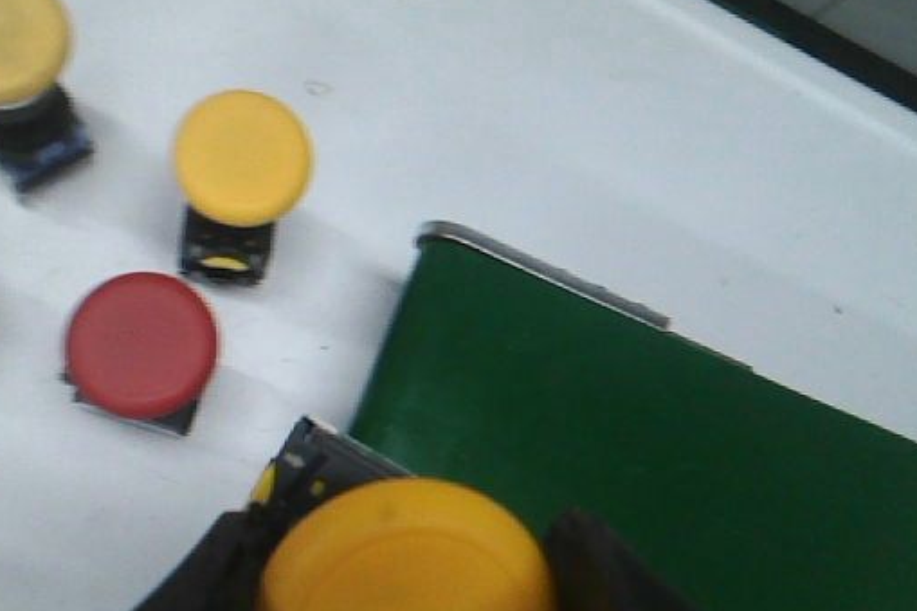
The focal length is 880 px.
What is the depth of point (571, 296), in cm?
26.5
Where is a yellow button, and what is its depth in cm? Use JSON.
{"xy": [240, 143], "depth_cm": 24.3}
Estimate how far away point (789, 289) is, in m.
0.371
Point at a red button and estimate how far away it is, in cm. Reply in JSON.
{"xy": [141, 336], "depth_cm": 22.8}
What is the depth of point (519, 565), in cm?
11.1
